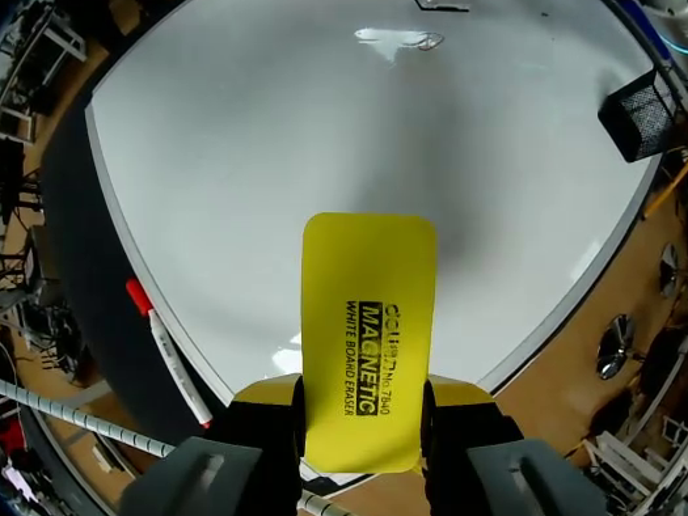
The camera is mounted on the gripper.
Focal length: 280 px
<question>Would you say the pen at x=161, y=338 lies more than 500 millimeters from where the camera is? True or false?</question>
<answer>False</answer>
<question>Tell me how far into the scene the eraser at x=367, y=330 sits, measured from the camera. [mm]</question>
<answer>89 millimeters</answer>
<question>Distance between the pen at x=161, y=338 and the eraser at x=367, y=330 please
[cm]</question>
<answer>21.6 centimeters</answer>
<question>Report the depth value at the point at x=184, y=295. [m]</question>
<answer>0.207 meters</answer>
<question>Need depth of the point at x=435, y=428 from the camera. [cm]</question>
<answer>6.4 centimeters</answer>
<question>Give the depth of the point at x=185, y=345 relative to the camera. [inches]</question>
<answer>8.2 inches</answer>
